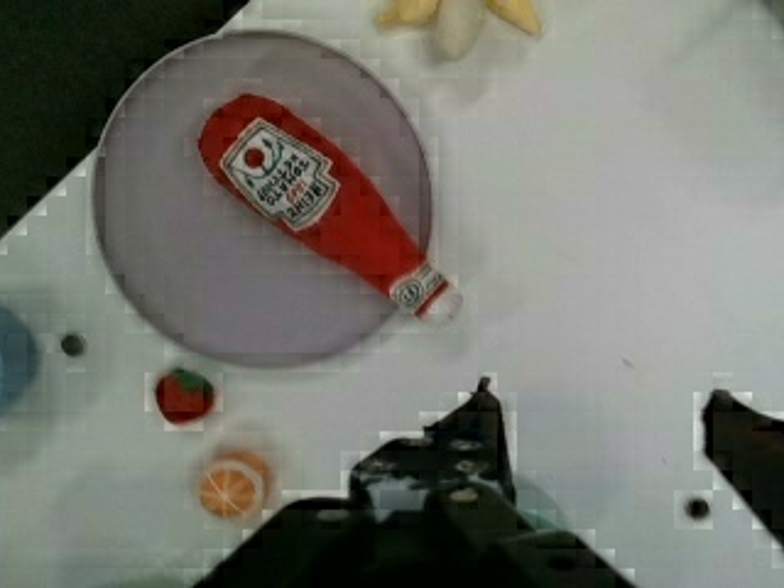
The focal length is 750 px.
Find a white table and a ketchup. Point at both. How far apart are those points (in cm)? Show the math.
White table: at (665, 221), depth ≈ 58.2 cm
Ketchup: at (322, 202), depth ≈ 52.3 cm
Difference across the image ≈ 25.4 cm
Depth difference = 58.2 - 52.3 = 5.9 cm
Total distance = √(difference across the image² + depth difference²) = √(25.4² + 5.9²) = 26.1 cm
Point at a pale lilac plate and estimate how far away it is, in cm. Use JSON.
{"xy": [187, 270], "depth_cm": 57.0}
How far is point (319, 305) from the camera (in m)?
0.573
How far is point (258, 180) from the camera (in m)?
0.524
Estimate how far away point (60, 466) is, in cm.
57.4
